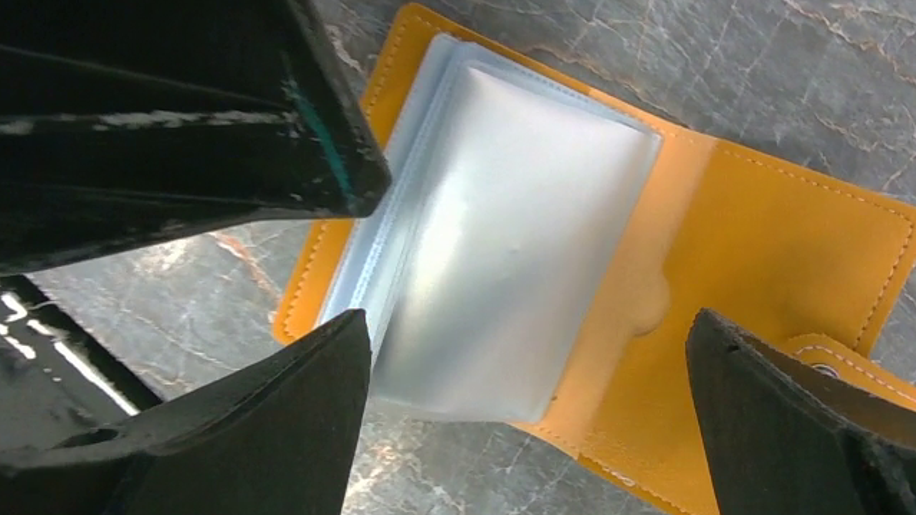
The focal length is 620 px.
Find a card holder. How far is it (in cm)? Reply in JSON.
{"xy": [480, 253], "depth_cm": 17.6}
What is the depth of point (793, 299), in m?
0.17
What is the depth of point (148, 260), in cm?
17.9
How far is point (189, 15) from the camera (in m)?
0.08
